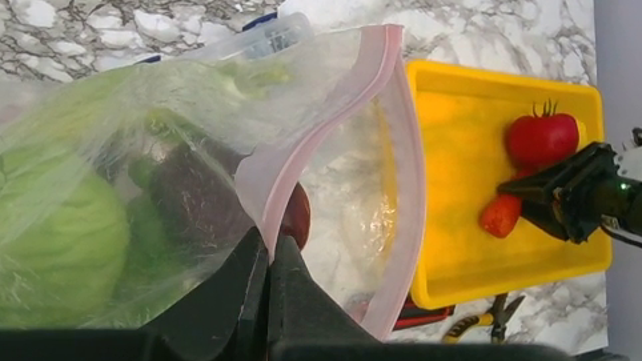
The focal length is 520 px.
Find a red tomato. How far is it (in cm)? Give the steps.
Position in the image: (544, 139)
Edge pixels: (532, 116), (555, 162)
Size in pixels = sqrt((555 - 532)^2 + (162 - 116)^2) = 51 px
Actual size ≈ 6.3 cm
Distance = focal length * actual size / size in pixels = 520 * 6.3 / 51 = 64.2 cm
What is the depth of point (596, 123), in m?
0.71
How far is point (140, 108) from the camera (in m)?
0.24
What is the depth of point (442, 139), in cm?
61.7
